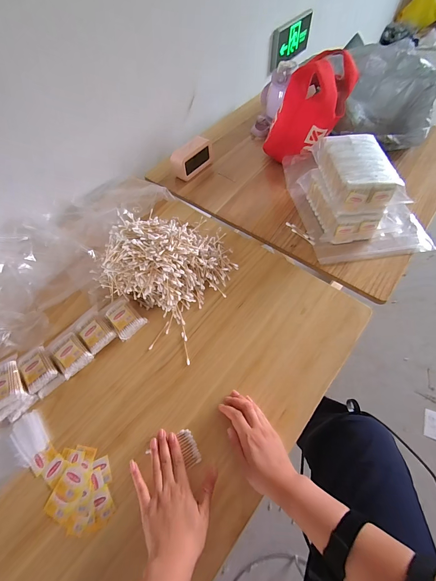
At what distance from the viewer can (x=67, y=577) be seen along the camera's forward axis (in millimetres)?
405

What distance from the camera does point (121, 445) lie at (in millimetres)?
489

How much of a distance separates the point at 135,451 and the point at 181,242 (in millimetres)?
397

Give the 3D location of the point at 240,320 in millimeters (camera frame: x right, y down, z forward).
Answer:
(47, 63, 587)

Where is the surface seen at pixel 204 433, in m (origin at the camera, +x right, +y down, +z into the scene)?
(-0.023, 0.253, 0.489)

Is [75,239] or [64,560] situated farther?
[75,239]

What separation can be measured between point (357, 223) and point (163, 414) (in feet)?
1.941

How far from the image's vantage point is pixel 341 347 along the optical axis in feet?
1.773

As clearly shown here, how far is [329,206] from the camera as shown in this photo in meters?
0.640

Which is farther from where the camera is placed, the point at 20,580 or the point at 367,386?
the point at 367,386

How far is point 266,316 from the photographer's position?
0.584m

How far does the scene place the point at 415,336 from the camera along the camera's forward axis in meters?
1.069

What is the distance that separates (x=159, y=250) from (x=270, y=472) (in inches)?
16.46

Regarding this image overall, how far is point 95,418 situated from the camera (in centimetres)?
51.4

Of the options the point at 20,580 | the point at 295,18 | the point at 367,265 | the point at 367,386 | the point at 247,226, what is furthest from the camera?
the point at 295,18

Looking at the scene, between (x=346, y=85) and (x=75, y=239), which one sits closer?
(x=75, y=239)

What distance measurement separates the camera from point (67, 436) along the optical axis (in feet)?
1.642

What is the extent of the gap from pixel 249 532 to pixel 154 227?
904 millimetres

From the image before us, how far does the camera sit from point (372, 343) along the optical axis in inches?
43.03

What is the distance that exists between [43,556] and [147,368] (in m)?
0.308

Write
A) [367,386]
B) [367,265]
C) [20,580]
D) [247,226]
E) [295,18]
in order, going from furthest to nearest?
[295,18]
[367,386]
[247,226]
[367,265]
[20,580]

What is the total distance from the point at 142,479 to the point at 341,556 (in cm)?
28.5

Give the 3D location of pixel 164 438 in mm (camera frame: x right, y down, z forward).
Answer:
(-92, 254, 476)
